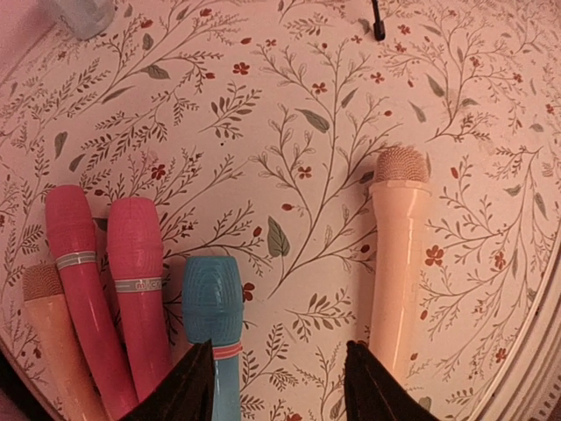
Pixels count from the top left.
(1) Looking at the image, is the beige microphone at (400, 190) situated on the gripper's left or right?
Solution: Right
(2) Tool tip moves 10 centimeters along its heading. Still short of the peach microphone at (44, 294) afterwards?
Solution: No
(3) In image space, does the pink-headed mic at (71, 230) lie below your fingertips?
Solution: No
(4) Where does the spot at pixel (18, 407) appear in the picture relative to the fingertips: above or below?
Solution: Below
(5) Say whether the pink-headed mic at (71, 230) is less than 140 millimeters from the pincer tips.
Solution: No
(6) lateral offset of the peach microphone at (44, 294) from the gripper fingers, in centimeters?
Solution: Left by 18.8 centimeters
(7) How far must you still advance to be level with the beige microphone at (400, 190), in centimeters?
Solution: Around 12.3 centimeters
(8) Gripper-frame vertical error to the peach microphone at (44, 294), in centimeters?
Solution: Down by 5.5 centimeters
